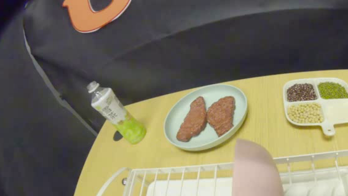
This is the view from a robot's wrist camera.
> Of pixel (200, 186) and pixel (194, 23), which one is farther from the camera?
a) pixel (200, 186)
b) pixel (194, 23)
b
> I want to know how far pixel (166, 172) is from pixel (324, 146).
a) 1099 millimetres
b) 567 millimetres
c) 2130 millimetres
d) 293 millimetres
d
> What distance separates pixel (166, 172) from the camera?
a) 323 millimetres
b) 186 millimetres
a
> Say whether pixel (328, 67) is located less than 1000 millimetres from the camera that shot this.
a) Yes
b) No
a
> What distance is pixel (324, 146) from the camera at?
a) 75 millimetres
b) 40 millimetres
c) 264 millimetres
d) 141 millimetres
c
